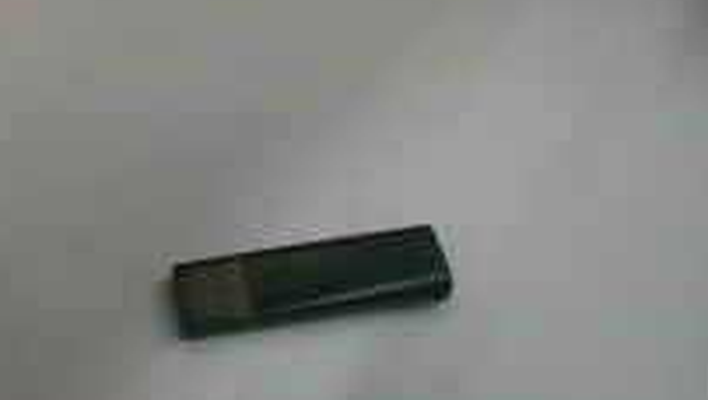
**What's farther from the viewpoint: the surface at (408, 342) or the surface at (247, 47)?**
The surface at (247, 47) is further away.

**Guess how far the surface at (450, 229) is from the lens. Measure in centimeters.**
Around 19.4 cm.

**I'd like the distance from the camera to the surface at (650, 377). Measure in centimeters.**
Somewhere near 18.0 cm.

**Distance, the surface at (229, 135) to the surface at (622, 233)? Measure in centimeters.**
10.5 cm or so.

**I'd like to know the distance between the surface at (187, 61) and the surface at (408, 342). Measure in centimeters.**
It's about 9.9 cm.

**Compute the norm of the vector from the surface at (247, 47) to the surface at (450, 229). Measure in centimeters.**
About 7.9 cm, straight-line.

